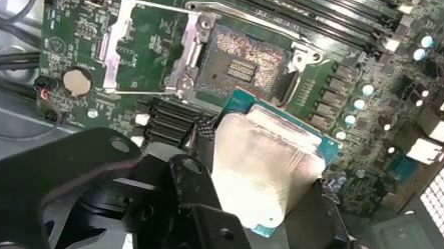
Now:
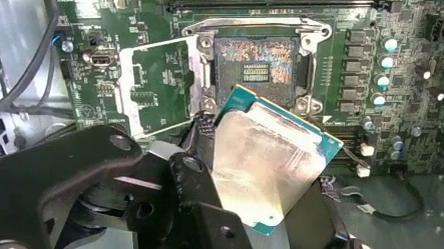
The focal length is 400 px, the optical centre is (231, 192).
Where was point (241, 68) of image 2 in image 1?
[229, 61]
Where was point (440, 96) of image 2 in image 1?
[391, 149]
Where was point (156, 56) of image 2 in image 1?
[152, 18]
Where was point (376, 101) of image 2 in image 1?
[337, 135]
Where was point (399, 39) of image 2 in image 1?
[375, 87]
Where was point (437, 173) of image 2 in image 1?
[364, 215]
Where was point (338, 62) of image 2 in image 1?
[317, 88]
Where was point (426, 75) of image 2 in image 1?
[386, 127]
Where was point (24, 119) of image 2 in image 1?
out of view
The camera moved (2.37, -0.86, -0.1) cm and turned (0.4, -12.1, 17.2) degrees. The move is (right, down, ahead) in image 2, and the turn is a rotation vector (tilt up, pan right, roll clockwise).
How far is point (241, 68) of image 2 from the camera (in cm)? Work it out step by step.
Match in image 1: (229, 61)
Lens distortion: small
Corrected for the turn = (229, 61) rotated by (-0.4, 12.1, -17.2) degrees = (274, 56)
Shift in x = 274 − 241 = 33 px
Pixels from centre = 274 − 231 = 43 px
Depth = (focal length × move right − pixels from centre × move ahead) ÷ shift = (400 × 2.37 − 43 × (-0.1)) ÷ 33 = (948 − (-4.3)) ÷ 33 = 952.3 ÷ 33 = 28.9 cm
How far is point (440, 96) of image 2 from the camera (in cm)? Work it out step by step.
Match in image 1: (391, 149)
Lens distortion: small
Corrected for the turn = (391, 149) rotated by (-0.4, 12.1, -17.2) degrees = (475, 83)
Shift in x = 475 − 440 = 35 px
Pixels from centre = 475 − 231 = 244 px
Depth = (focal length × move right − pixels from centre × move ahead) ÷ shift = (400 × 2.37 − 244 × (-0.1)) ÷ 35 = (948 − (-24.4)) ÷ 35 = 972.4 ÷ 35 = 27.8 cm
